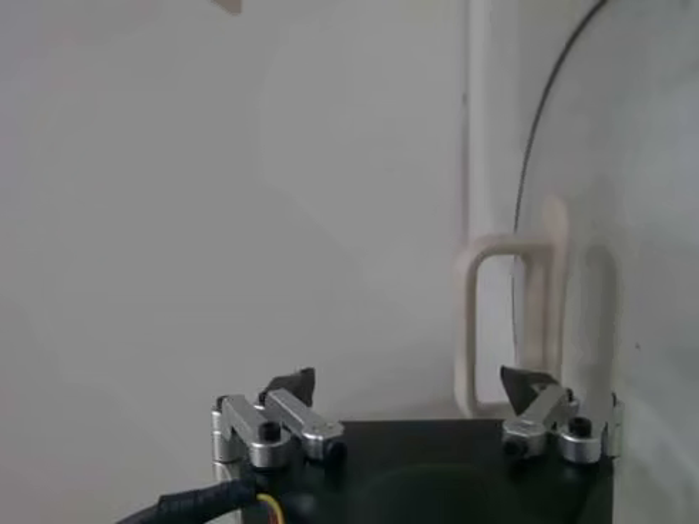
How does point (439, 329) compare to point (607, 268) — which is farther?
point (439, 329)

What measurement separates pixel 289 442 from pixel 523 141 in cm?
27.7

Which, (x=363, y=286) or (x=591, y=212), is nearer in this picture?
(x=591, y=212)

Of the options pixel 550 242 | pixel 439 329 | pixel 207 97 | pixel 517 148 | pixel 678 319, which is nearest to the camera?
pixel 678 319

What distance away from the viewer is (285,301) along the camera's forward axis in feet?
2.015

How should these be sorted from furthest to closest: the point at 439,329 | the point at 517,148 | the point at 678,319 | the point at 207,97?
the point at 439,329
the point at 207,97
the point at 517,148
the point at 678,319

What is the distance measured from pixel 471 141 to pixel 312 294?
0.272 meters

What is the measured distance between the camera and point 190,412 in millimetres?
660

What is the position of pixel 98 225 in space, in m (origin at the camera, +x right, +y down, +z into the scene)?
(-0.310, -0.045, 0.604)

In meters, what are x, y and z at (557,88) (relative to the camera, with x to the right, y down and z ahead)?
(0.117, -0.097, 0.254)

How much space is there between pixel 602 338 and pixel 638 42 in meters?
0.129

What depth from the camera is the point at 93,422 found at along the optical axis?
0.670 metres

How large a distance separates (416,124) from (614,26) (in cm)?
37.0

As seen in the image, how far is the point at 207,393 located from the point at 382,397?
0.239m

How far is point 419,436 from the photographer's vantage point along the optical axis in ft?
0.533

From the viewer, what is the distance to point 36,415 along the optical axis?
2.198ft

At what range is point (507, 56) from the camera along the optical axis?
0.371 metres

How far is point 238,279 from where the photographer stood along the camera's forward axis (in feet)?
2.007

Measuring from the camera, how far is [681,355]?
0.158 metres

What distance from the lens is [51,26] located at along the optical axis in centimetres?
55.1

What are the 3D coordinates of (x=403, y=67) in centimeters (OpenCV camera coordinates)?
(6.4, -22.6, 54.1)

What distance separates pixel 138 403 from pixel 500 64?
61.5cm
